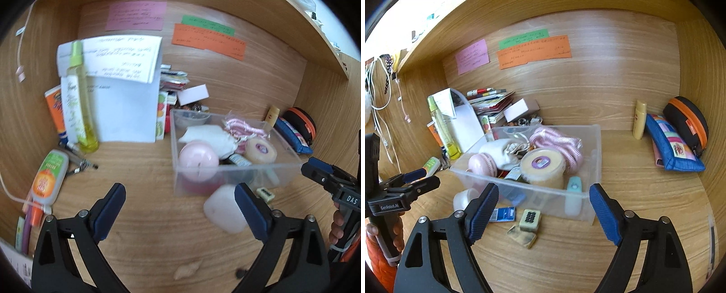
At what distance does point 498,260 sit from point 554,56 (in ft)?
1.440

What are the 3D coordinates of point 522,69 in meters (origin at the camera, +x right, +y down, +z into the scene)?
(-0.059, -0.224, 0.344)

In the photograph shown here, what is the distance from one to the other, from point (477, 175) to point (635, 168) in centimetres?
29.7

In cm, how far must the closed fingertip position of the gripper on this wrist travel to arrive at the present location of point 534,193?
4.1

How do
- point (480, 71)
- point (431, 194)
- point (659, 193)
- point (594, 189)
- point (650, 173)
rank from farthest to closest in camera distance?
point (480, 71) → point (431, 194) → point (650, 173) → point (659, 193) → point (594, 189)

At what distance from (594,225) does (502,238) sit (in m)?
0.141

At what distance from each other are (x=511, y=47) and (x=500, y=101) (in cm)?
16.8

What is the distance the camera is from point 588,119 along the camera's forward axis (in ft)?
1.238

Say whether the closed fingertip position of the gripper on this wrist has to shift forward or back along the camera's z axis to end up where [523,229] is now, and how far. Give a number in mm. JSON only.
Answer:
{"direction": "forward", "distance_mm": 44}

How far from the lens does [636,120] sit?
0.296m

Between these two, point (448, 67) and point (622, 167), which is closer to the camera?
point (622, 167)

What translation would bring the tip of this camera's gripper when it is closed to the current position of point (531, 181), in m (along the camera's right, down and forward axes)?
(-0.017, 0.009, 0.061)

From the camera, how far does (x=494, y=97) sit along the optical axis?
1.120ft

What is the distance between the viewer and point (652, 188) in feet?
0.628

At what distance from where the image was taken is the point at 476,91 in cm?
37.2

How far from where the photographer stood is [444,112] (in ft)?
0.996

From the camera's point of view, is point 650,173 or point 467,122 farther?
point 467,122

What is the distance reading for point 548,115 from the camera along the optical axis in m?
0.404

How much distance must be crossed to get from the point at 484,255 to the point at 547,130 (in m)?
0.251

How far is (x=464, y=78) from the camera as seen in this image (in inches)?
15.51

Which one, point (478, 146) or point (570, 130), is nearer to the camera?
point (570, 130)

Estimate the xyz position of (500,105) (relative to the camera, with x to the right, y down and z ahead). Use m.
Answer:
(-0.112, -0.116, 0.345)

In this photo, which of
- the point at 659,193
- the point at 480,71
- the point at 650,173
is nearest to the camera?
the point at 659,193

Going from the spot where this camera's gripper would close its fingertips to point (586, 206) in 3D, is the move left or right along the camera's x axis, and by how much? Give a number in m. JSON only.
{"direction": "right", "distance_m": 0.049}

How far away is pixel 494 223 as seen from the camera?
201 millimetres

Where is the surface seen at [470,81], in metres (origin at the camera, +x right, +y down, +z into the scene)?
(-0.257, -0.241, 0.399)

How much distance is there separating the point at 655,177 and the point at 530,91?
38.3 centimetres
